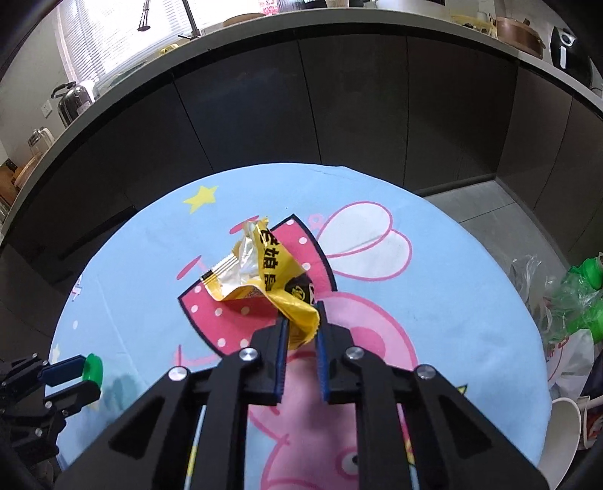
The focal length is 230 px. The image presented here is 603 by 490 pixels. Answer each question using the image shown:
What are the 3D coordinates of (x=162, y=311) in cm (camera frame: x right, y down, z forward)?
(-12.1, 5.3, 17.0)

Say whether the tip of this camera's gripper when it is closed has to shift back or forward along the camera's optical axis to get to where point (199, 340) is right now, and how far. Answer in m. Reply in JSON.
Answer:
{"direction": "forward", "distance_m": 0.020}

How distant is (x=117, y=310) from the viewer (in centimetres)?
18.0

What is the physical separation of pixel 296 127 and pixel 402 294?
0.614 m

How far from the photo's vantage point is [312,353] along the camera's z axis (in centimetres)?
13.1

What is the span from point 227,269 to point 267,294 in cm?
7.1

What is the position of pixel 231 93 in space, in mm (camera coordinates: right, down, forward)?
(-188, -414, 487)

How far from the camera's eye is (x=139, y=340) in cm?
15.6

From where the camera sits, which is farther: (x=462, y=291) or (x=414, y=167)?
(x=414, y=167)

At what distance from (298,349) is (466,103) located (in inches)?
39.56

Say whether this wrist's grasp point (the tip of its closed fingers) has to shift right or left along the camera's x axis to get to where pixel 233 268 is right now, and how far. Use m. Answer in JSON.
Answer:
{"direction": "left", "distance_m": 0.052}

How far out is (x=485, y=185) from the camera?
933 millimetres

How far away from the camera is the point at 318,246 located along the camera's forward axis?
0.180 metres

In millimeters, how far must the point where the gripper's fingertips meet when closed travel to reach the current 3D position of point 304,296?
16

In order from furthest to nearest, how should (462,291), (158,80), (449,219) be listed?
(158,80) > (449,219) > (462,291)

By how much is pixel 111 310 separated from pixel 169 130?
0.548m

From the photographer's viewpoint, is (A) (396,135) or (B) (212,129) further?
(A) (396,135)

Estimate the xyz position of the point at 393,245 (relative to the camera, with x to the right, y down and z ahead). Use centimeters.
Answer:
(6.8, -0.4, 16.5)

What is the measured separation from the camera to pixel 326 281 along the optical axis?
0.160 m

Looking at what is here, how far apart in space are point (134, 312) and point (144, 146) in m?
0.587

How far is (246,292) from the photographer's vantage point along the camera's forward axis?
5.17 inches

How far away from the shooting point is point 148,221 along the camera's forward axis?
10.15 inches

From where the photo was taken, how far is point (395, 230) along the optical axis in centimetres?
17.3

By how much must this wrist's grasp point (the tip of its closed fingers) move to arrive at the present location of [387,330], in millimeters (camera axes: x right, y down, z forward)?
(51, 12, 0)

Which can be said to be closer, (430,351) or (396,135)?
(430,351)

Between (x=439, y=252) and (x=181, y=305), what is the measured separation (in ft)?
0.685

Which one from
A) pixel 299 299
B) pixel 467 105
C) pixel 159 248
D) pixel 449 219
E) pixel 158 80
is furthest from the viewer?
pixel 467 105
